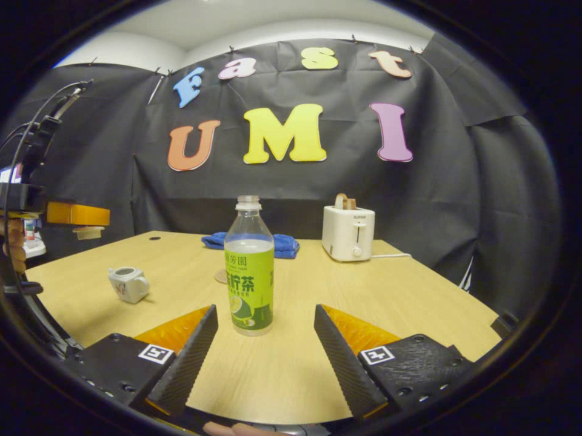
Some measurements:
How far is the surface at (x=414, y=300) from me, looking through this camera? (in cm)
Approximately 29.1 cm.
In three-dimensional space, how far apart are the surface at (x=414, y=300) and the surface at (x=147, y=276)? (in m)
roughly 0.603 m
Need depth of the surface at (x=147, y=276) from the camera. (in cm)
Somewhere near 36.2 cm.
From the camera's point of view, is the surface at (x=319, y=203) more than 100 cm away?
no
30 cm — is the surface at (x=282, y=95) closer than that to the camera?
no
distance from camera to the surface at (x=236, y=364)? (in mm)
I'd estimate 160 mm.
